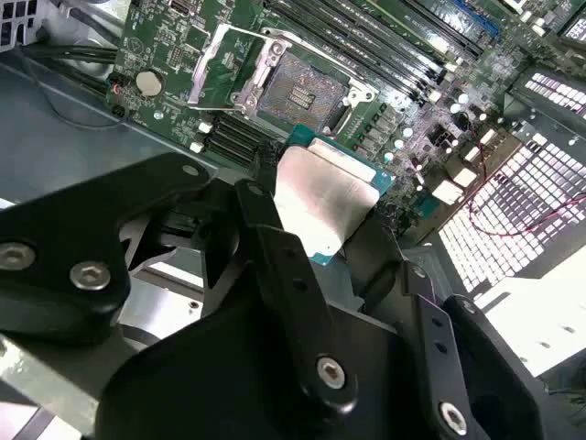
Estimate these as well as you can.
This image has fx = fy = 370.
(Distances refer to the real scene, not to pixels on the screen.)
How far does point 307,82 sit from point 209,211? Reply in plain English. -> The real-world distance between point 209,211 and point 307,82 is approximately 21.6 cm.
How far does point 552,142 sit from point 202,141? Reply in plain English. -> The real-world distance between point 202,141 and point 552,142 is approximately 26.8 cm.
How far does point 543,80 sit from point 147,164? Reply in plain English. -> The real-world distance between point 147,164 and point 543,80 is approximately 29.5 cm.
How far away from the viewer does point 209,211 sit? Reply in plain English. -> The distance from the camera to point 209,211 is 10.2 cm.
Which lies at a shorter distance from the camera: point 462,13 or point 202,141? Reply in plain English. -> In this photo, of point 462,13 and point 202,141, the one closer to the camera is point 462,13.
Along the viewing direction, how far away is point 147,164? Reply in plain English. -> The depth of point 147,164 is 9.5 cm.
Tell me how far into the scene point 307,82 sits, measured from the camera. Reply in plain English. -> The camera depth at point 307,82 is 28.8 cm.
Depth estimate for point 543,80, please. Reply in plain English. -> Point 543,80 appears at a camera distance of 26.6 cm.
